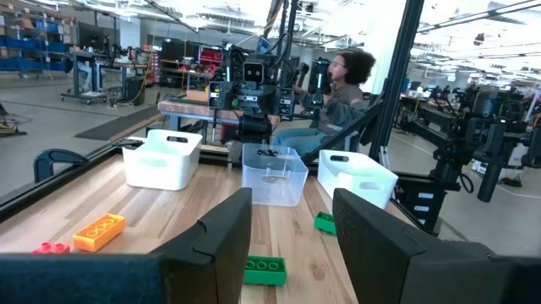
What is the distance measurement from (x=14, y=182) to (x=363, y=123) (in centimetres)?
277.2

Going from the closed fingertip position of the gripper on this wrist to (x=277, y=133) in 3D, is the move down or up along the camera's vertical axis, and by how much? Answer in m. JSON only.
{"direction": "up", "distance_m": 0.078}

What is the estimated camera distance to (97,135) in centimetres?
347.8

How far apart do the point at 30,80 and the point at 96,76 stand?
62.34 inches

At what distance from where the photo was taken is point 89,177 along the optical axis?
58.0cm

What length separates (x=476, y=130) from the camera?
736 millimetres

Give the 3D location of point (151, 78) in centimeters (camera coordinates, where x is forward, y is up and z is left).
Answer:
(467.6, 131.4, 207.0)

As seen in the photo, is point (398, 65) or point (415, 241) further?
point (398, 65)

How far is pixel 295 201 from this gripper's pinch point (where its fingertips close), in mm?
484

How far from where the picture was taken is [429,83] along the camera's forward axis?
4449 mm

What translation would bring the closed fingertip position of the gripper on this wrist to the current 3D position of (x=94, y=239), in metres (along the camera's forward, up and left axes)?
(0.255, -0.095, 0.250)

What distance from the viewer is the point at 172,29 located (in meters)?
4.46

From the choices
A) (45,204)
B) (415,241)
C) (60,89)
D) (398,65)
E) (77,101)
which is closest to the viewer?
(415,241)

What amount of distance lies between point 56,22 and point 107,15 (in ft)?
2.74

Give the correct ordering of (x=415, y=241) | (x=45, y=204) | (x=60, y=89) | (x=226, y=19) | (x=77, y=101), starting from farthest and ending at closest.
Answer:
(x=60, y=89) > (x=77, y=101) > (x=226, y=19) > (x=45, y=204) > (x=415, y=241)

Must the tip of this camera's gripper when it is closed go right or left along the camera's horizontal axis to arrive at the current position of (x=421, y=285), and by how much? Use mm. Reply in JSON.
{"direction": "right", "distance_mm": 21}

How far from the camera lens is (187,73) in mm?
4462

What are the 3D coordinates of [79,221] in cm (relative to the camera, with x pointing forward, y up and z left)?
(43.1, -10.7, 30.6)

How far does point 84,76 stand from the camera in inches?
189.11

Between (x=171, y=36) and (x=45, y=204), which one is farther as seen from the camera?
(x=171, y=36)

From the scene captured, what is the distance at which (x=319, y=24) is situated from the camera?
427.9 cm

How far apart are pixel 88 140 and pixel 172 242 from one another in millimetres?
3897

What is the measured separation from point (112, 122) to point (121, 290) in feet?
15.60

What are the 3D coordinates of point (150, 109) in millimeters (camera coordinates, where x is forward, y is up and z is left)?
(4761, 790, 2119)

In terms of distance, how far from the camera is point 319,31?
4.31 meters

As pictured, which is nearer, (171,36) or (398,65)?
(398,65)

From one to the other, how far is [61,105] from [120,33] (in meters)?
1.55
